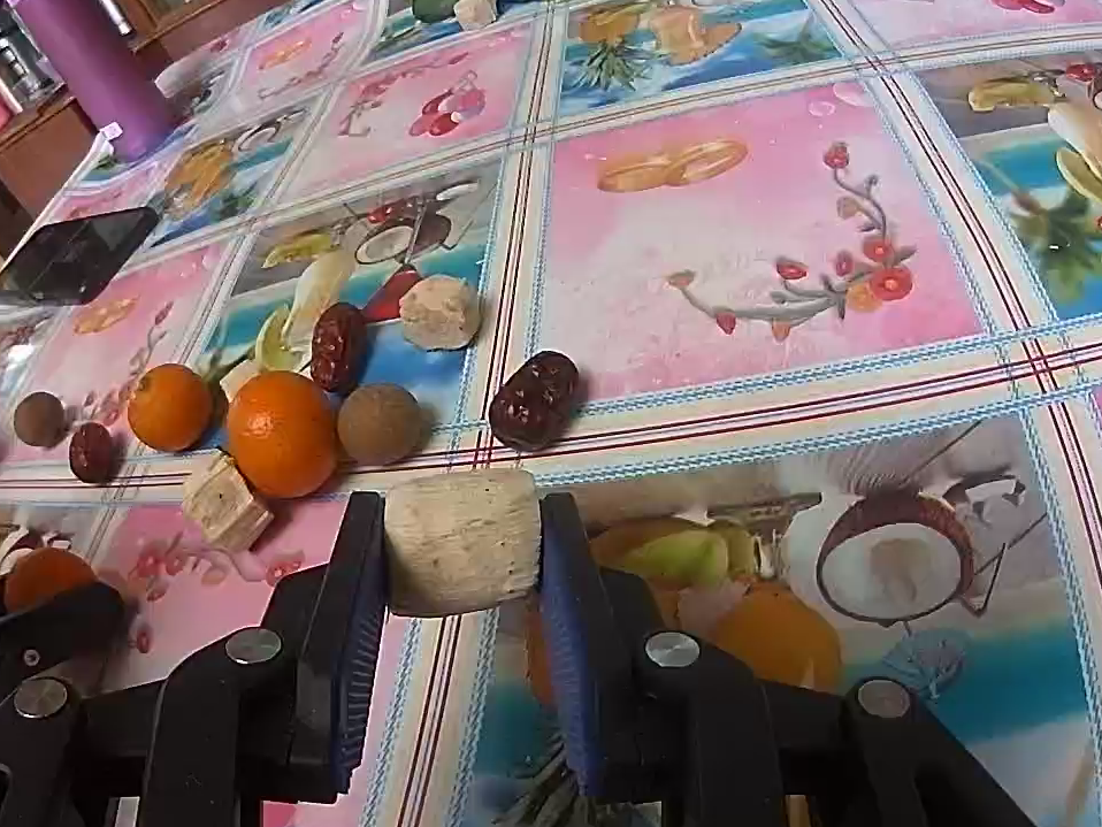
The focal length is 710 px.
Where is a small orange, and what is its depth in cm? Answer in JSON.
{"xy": [283, 427], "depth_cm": 18.0}
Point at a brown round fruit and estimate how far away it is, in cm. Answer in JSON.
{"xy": [379, 422], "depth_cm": 18.4}
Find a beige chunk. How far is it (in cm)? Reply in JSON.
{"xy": [461, 536], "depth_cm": 11.0}
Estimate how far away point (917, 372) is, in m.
0.14
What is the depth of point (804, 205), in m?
0.19
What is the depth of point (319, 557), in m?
0.18
